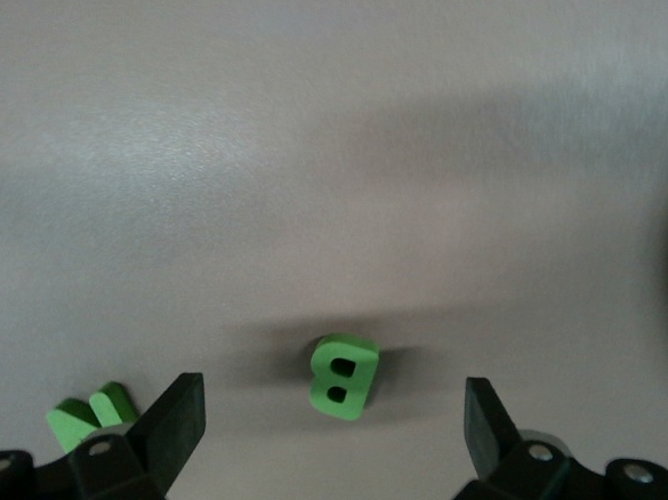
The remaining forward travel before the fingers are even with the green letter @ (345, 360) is 1.4 cm.
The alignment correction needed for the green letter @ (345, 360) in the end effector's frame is 0.3 cm right and 0.9 cm up.
